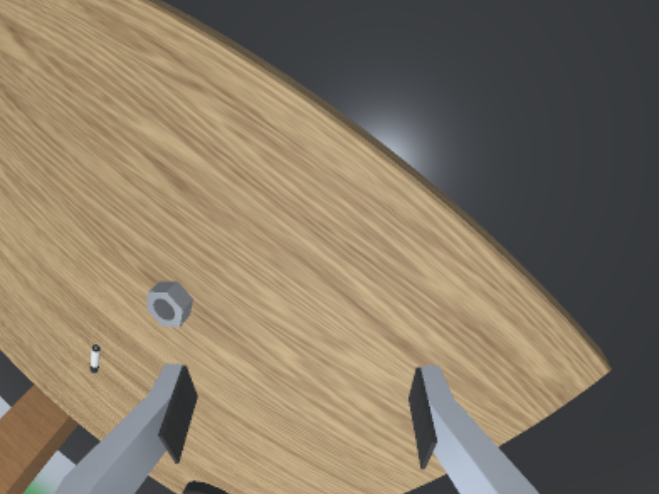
Input: In terms of distance from the camera, by what margin does the battery @ (94, 358) exceed point (525, 357)?
(A) 17.4 centimetres
(B) 9.6 centimetres
Output: (B) 9.6 centimetres
Input: Is the nut @ (163, 308) more than 10 centimetres from where the picture was taken?
(A) No
(B) Yes
Output: (B) Yes
Input: Taking depth into account, what's the distance between point (631, 365) and the battery @ (94, 358)?
(A) 90.4 centimetres
(B) 183.1 centimetres
(C) 44.6 centimetres
(D) 22.0 centimetres
Output: (B) 183.1 centimetres
